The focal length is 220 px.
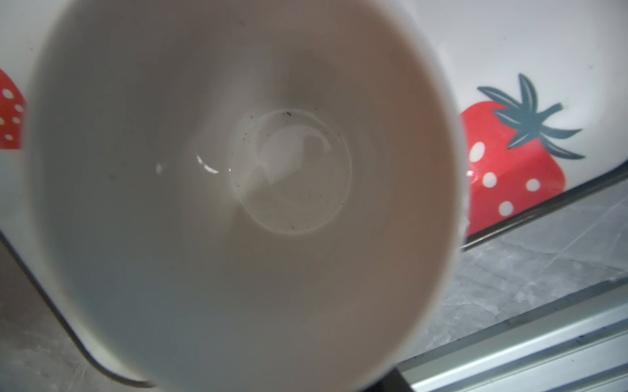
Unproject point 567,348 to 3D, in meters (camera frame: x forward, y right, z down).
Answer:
(0.141, 0.167, 0.093)

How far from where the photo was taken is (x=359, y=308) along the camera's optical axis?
7.2cm

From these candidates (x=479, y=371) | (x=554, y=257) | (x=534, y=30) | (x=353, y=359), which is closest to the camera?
(x=353, y=359)

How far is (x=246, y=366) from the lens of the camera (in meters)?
0.06

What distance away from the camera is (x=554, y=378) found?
0.14 metres

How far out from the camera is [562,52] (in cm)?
10.5

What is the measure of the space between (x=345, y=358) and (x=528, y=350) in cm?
16.5

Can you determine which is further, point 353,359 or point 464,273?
point 464,273

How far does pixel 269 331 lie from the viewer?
76mm

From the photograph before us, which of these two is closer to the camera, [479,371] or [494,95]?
[494,95]

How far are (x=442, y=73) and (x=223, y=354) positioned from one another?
0.14 m

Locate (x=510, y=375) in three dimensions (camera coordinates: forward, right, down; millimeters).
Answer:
(147, 137, 115)

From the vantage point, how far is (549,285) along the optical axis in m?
0.13

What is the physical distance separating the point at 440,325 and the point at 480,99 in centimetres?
12.8

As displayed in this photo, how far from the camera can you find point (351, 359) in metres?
0.06

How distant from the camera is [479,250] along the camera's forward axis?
0.13m
